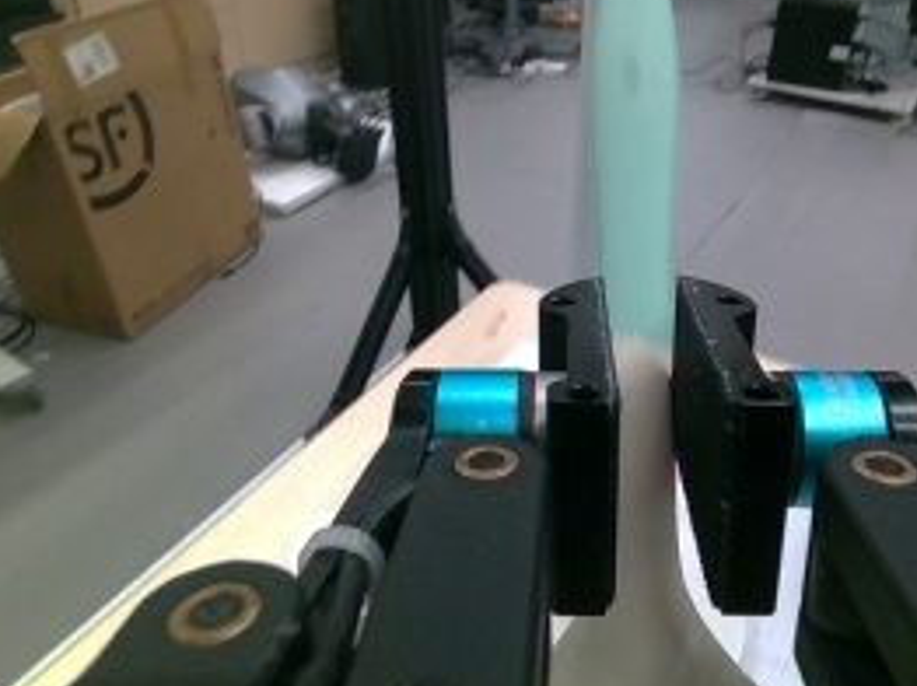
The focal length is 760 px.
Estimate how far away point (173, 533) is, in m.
1.256
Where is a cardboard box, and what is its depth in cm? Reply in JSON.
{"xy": [113, 152], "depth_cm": 155.9}
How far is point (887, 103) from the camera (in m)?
3.037
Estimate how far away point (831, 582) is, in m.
0.072
